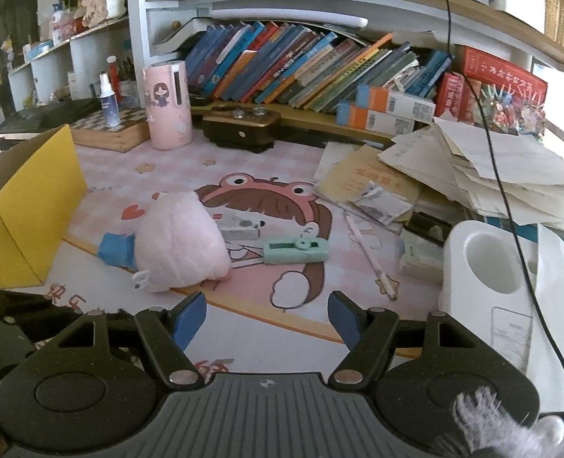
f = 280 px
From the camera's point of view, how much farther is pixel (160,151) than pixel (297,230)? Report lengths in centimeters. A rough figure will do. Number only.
16
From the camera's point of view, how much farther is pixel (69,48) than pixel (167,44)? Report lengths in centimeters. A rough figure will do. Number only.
30
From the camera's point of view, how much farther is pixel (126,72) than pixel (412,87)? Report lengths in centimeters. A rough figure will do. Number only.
26
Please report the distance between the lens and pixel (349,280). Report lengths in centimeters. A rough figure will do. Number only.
26
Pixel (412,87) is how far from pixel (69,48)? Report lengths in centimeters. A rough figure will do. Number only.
139
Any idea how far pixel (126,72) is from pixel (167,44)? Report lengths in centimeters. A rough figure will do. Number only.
34
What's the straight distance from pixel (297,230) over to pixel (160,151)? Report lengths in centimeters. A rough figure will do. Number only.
33
